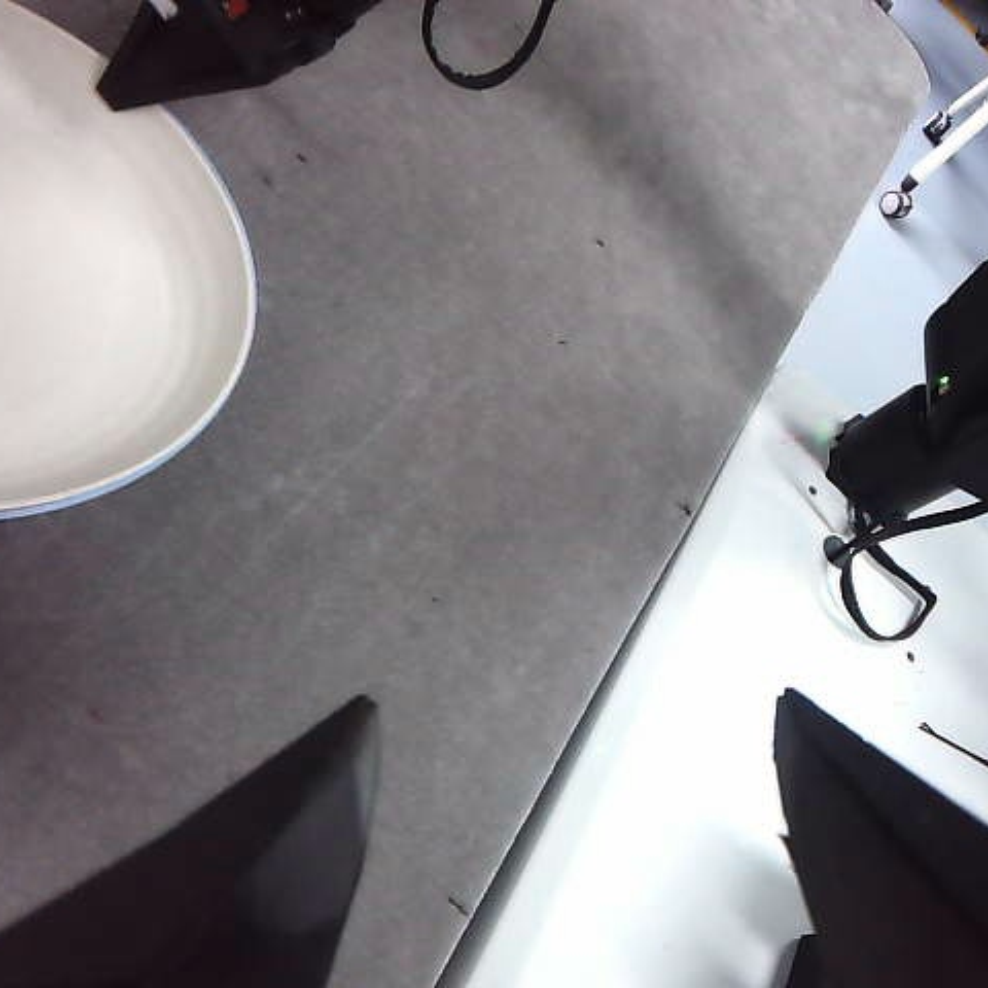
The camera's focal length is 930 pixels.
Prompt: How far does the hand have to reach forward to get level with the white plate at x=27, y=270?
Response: The white plate at x=27, y=270 lies ahead of the gripper tips, along the gripper axis, by 230mm.

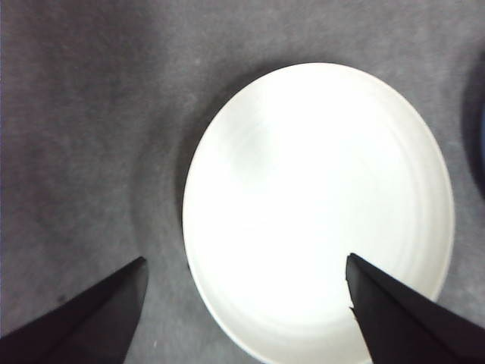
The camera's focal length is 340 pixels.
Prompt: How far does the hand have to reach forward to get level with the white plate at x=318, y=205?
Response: The white plate at x=318, y=205 lies ahead of the gripper tips, along the gripper axis, by 123mm.

